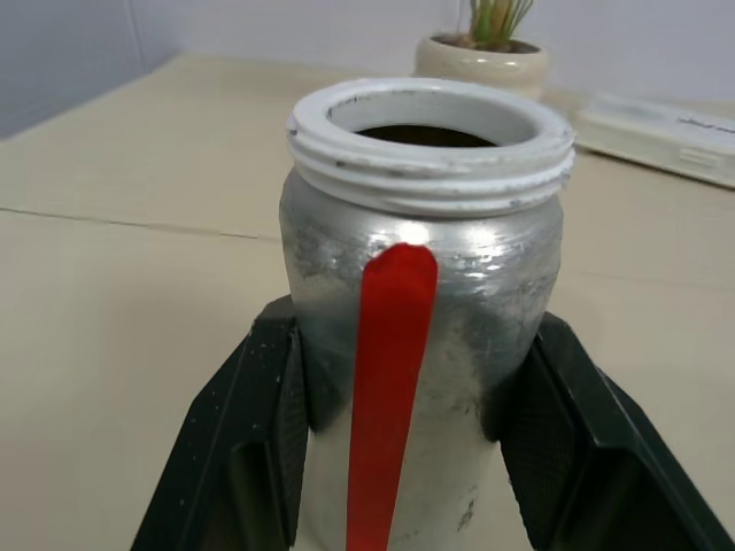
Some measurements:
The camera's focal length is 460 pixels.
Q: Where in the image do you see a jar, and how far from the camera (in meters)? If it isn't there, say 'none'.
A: (425, 287), 0.059 m
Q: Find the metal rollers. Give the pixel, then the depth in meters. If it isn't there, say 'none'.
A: none
